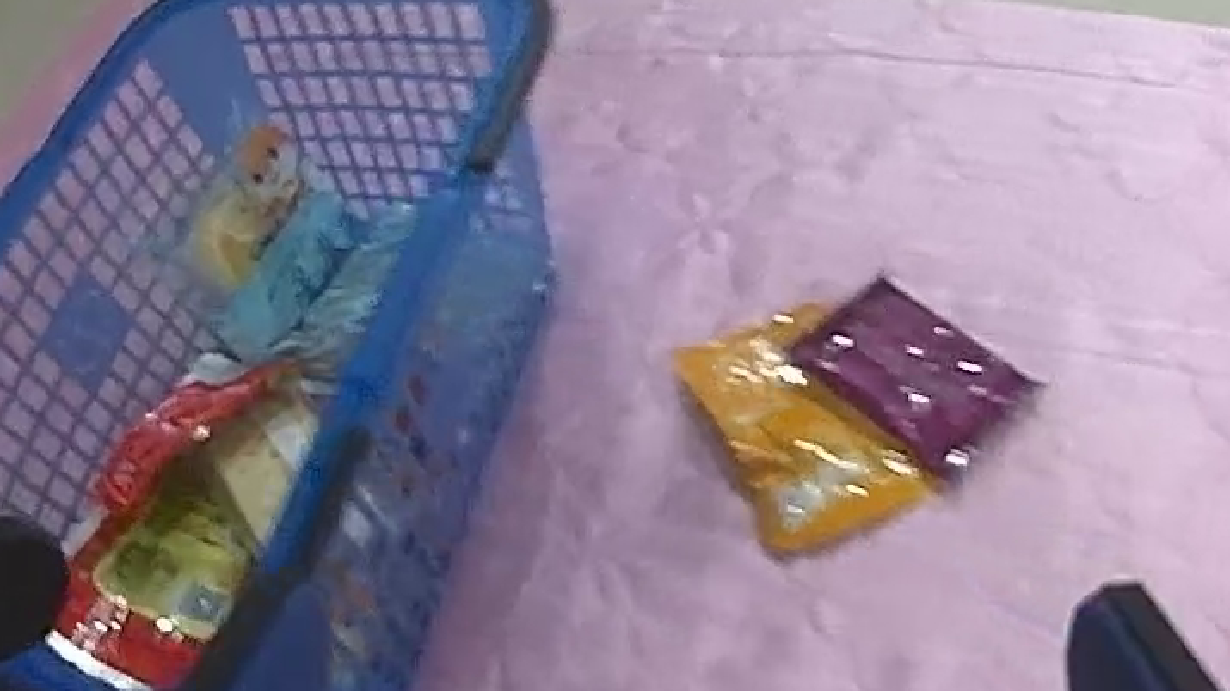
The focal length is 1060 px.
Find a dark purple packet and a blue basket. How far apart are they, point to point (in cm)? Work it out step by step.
Dark purple packet: at (886, 358), depth ≈ 35.0 cm
Blue basket: at (399, 71), depth ≈ 35.7 cm
Difference across the image ≈ 19.6 cm
Depth difference = 35.7 − 35.0 = 0.7 cm
Total distance = √(difference across the image² + depth difference²) = √(19.6² + 0.7²) = 19.6 cm
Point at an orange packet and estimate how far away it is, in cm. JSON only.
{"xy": [821, 475], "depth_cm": 33.0}
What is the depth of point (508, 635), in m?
0.32
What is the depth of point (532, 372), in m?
0.37
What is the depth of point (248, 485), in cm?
31.6
